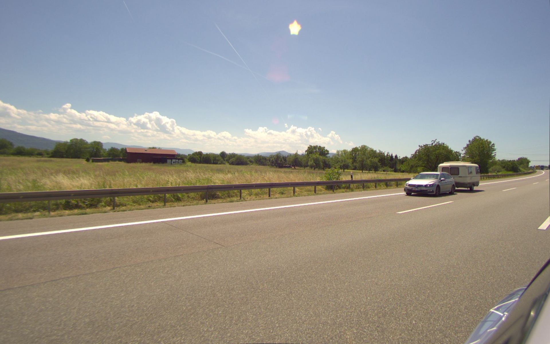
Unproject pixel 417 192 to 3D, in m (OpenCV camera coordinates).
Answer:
(9.37, 1.48, 18.24)

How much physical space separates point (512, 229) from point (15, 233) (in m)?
11.9

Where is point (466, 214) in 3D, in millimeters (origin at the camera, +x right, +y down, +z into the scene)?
(6377, 1447, 9283)

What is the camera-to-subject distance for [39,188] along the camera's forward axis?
11337 mm

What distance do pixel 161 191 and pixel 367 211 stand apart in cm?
820

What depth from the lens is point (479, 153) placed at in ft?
201

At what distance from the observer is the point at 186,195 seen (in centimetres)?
1504

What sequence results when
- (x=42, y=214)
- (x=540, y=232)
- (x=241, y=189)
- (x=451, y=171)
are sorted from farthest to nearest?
1. (x=451, y=171)
2. (x=241, y=189)
3. (x=42, y=214)
4. (x=540, y=232)

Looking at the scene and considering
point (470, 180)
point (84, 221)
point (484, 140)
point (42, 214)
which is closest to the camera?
point (84, 221)

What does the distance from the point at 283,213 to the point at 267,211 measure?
698 mm

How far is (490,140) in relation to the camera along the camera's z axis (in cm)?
6342

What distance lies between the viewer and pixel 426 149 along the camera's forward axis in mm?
64507

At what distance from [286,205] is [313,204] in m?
1.30

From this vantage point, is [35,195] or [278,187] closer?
[35,195]

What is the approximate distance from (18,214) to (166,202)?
16.1 ft

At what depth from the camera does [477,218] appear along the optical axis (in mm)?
8649

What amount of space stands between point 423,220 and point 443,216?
1343 mm

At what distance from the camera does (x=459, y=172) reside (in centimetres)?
2059

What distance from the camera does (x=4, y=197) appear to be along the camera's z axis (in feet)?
28.8

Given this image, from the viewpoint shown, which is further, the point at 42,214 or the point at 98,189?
the point at 98,189

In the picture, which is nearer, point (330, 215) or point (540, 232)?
point (540, 232)

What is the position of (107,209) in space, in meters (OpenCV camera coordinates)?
(-5.86, 1.39, 10.17)

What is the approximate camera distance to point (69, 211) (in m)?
10.4
